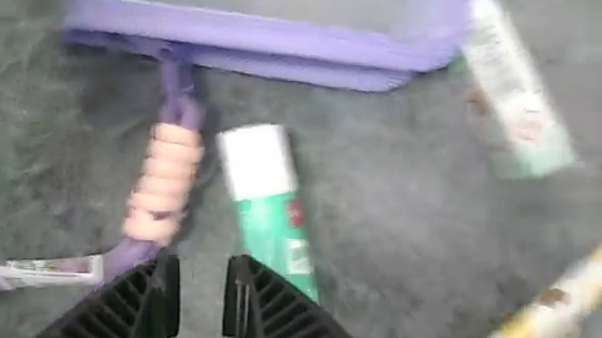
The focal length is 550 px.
the small white labelled tube at (514, 97) ↔ the green-and-white glue stick at (267, 208) distance:
0.09 m
the small white labelled tube estimated length:
0.05 m
camera-to-small white labelled tube distance:
0.18 m
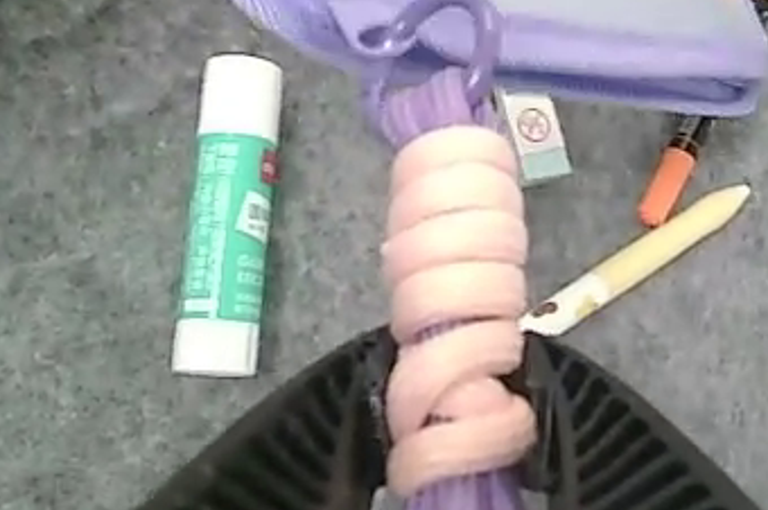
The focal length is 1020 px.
the pencil at (640, 262) ↔ the glue stick at (227, 217) distance:
0.12 m
the glue stick estimated length:
0.08 m
camera-to-pencil distance:
0.31 m
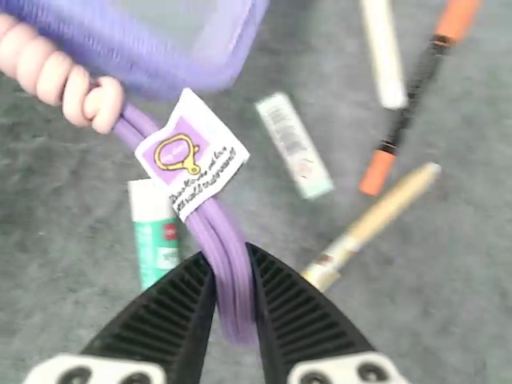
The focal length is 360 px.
the small labelled eraser at (292, 144) ↔ the wooden pencil at (376, 217) distance:
0.07 m
the small labelled eraser estimated length:
0.06 m
camera-to-small labelled eraser distance:
0.19 m
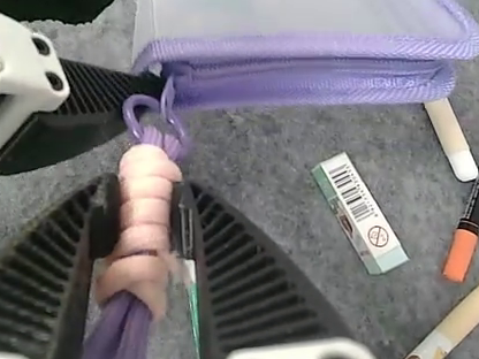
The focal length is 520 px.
camera-to-small barcoded box distance:
0.25 m
